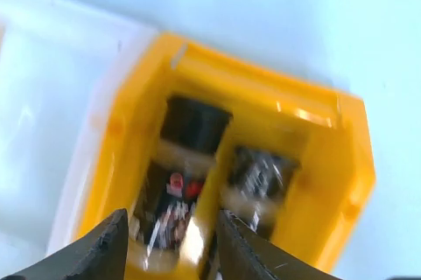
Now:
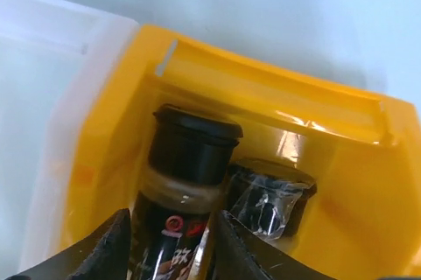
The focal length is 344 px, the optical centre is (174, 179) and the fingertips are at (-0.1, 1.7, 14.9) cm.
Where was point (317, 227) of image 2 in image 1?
[293, 194]
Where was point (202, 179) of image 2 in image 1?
[201, 148]
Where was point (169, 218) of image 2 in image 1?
[172, 174]
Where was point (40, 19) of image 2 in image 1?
[86, 24]
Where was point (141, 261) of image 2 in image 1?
[147, 214]
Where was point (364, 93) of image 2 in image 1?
[326, 89]
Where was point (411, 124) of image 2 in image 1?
[358, 113]
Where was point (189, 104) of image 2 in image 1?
[193, 93]
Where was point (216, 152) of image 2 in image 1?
[213, 128]
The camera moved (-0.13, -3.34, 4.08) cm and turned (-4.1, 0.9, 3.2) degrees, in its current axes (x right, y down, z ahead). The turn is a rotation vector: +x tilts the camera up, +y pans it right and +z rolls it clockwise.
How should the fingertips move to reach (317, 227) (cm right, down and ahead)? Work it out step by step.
Match in image 1: (293, 194)
Lens distortion: small
Corrected for the turn = (293, 194) rotated by (4.1, -0.9, -3.2) degrees = (287, 163)
Parallax in y = 163 − 227 = -64 px
Pixels from centre = 163 − 179 = -16 px
Depth = (focal length × move down − pixels from centre × move ahead) / parallax = (344 × (-3.34) − (-16) × 4.08) / (-64) = (-1148.96 − (-65.28)) / (-64) = -1083.68 / (-64) = 16.9 cm
Right of the camera = (x − centre x) × depth / focal length = (317 − 174) × 16.9 / 344 = 7.0 cm
Down from the camera = (y − centre y) × depth / focal length = (227 − 179) × 16.9 / 344 = 2.4 cm
Offset = (right, down, depth) − fingertips = (7.0, 2.4, 16.9) − (-0.1, 1.7, 14.9) = (7.1, 0.7, 2.0) cm
If I closed now, would that point be between the fingertips? no
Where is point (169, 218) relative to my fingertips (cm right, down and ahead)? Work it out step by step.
Match in image 1: (172, 174)
Lens distortion: small
Corrected for the turn = (172, 174) rotated by (4.1, -0.9, -3.2) degrees = (166, 150)
Parallax in y = 150 − 218 = -68 px
Pixels from centre = 150 − 179 = -29 px
Depth = (focal length × move down − pixels from centre × move ahead) / parallax = (344 × (-3.34) − (-29) × 4.08) / (-68) = (-1148.96 − (-118.32)) / (-68) = -1030.64 / (-68) = 15.2 cm
Right of the camera = (x − centre x) × depth / focal length = (169 − 174) × 15.2 / 344 = -0.2 cm
Down from the camera = (y − centre y) × depth / focal length = (218 − 179) × 15.2 / 344 = 1.7 cm
Offset = (right, down, depth) − fingertips = (-0.2, 1.7, 15.2) − (-0.1, 1.7, 14.9) = (-0.1, 0.0, 0.3) cm
If I closed now, would that point be between the fingertips? yes
